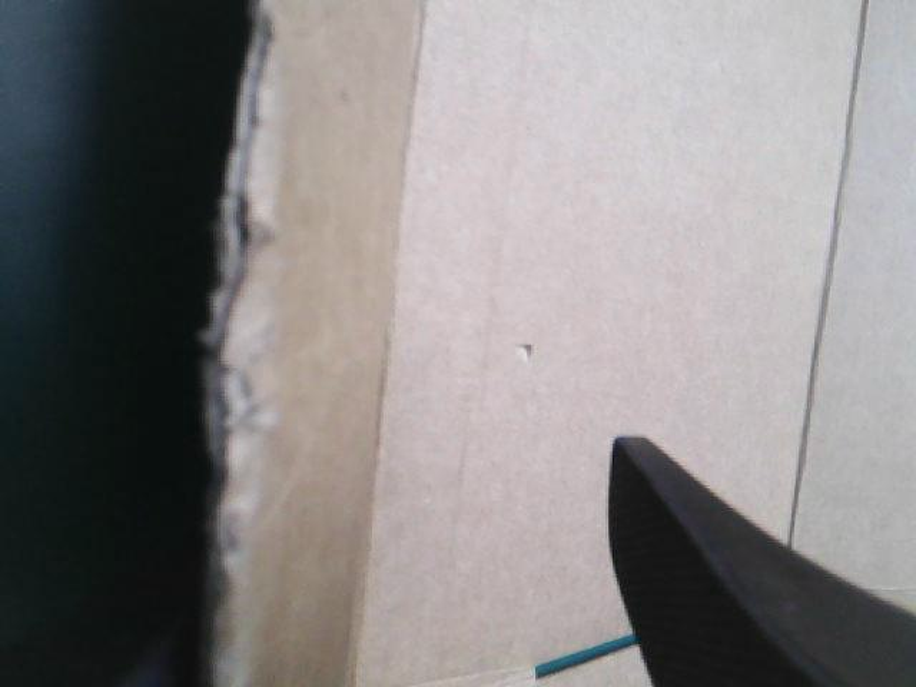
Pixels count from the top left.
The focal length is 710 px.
For the jaws to reach the board located at x=600, y=213, they need to travel 4.2 cm right, 2.5 cm up and 10.1 cm forward.
